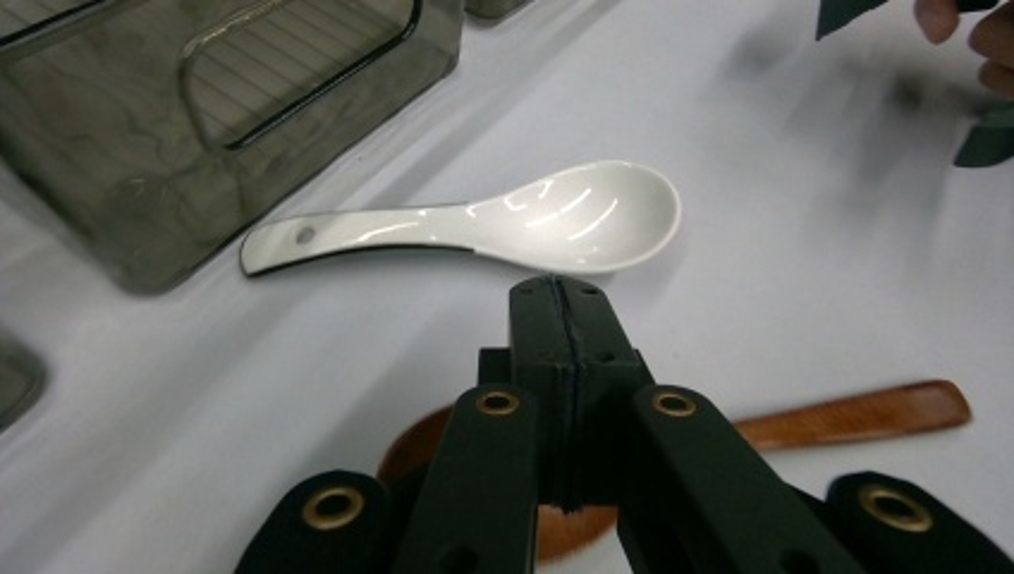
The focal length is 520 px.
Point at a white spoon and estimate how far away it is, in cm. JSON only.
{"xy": [589, 221], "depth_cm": 17.3}
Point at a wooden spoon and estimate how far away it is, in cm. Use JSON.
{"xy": [919, 407], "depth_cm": 16.4}
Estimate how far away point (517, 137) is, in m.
0.20
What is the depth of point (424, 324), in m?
0.16
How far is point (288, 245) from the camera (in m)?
0.15
